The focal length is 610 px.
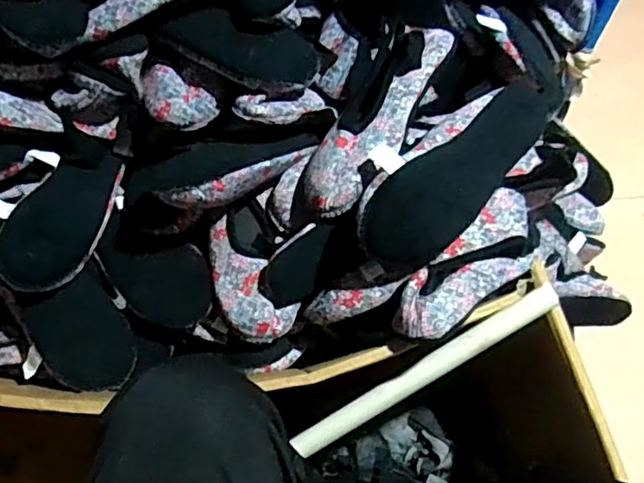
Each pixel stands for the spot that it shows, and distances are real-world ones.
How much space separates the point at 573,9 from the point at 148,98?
1.817ft

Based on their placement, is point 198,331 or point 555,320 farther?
point 198,331

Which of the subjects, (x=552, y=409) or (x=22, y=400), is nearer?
(x=22, y=400)

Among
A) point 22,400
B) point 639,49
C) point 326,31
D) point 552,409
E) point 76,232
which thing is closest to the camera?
point 22,400

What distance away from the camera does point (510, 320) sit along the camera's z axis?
60.8 centimetres

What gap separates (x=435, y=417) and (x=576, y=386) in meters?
0.224

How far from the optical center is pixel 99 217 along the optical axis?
703 millimetres

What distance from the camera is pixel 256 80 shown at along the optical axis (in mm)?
665

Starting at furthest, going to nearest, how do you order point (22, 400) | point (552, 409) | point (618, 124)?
point (618, 124)
point (552, 409)
point (22, 400)

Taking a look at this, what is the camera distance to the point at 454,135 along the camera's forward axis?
0.624 metres

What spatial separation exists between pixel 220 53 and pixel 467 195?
0.318 meters

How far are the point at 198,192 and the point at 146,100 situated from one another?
180mm

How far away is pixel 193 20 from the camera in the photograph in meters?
0.695

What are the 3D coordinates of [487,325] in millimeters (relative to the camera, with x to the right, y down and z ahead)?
(166, 85, 612)

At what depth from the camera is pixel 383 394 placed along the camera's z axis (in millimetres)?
626

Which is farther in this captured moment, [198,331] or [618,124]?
[618,124]

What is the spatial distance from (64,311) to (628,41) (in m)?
1.327

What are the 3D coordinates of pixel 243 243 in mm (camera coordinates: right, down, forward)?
(-87, 2, 666)

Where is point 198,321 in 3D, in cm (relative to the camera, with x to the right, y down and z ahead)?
(-13.7, 8.8, 67.1)

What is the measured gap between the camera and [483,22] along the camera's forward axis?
29.68 inches

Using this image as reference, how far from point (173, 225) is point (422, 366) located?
1.014 feet

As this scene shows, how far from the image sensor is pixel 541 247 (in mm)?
663

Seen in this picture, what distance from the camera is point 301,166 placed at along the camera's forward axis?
69.1 cm
